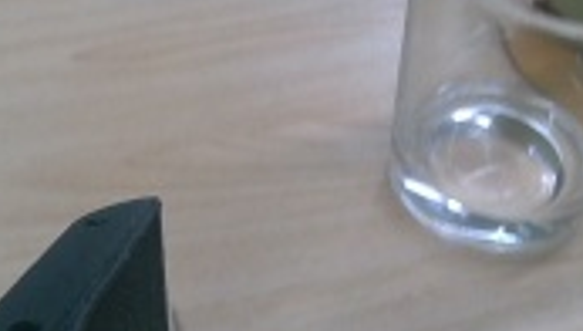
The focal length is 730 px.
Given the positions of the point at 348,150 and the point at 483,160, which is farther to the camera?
the point at 348,150

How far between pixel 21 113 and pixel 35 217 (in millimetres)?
46

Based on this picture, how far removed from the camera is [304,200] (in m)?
0.22

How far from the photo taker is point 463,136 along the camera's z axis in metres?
0.20

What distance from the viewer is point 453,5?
6.85 inches

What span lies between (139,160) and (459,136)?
0.327ft

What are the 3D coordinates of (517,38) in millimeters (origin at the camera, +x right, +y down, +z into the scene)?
(53, -29, 169)

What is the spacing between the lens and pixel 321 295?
7.91 inches

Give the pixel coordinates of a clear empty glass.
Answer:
(500,55)

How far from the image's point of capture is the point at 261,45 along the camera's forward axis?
27.3cm

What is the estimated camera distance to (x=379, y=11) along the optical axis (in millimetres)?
290

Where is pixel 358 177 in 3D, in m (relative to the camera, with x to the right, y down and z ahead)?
(0.021, 0.004, 0.231)

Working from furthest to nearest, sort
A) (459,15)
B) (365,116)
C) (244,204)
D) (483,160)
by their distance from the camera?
(365,116)
(244,204)
(483,160)
(459,15)

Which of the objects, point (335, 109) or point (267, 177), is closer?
point (267, 177)

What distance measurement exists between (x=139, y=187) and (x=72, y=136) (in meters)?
0.03

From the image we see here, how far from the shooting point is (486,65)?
0.18m

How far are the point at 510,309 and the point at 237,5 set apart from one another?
15.8 centimetres

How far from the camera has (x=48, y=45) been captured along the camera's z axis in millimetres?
268
